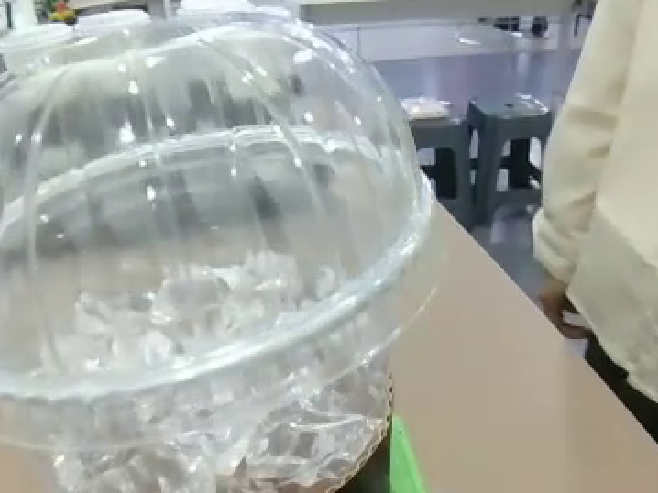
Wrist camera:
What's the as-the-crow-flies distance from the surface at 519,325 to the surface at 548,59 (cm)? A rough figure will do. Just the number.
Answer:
431
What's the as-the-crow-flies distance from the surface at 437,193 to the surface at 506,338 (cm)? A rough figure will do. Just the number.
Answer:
202
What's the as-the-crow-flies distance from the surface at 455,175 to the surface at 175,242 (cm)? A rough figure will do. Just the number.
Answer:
233
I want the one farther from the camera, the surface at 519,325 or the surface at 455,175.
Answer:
surface at 455,175
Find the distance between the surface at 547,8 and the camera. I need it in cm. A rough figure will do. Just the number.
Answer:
197
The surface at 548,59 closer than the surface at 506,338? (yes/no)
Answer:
no
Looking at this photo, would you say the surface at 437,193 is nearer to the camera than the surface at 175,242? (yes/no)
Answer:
no
